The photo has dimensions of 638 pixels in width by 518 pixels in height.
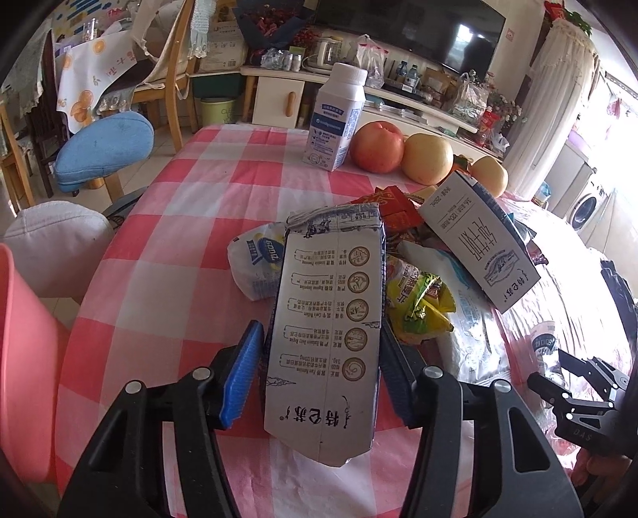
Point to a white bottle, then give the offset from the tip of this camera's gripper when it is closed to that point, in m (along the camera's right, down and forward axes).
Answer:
(335, 119), offset (0.016, -0.196, 0.110)

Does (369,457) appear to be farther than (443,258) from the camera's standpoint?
No

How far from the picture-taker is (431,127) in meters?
1.207

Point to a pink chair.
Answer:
[24,358]

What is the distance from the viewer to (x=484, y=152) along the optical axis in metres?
1.277

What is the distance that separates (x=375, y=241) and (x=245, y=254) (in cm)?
8.4

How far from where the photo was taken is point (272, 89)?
39.55 inches

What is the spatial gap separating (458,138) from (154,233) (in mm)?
1678

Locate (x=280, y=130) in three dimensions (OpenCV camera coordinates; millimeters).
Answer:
(-66, -221, 359)

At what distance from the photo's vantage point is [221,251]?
17.9 cm

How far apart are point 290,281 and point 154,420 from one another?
3.52 inches

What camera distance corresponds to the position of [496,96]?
112.1 centimetres

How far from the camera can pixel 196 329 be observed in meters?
0.136

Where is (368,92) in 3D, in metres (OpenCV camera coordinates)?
(0.251, -0.902, 1.044)

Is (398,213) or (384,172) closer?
(398,213)

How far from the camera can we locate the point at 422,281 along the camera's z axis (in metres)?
0.137

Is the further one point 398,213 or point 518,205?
point 518,205

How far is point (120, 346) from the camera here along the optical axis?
4.43 inches

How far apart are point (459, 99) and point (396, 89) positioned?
414mm

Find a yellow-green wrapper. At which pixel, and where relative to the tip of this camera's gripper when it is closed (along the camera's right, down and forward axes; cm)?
(419, 302), offset (5.5, -1.3, -0.2)

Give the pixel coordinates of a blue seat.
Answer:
[104, 147]
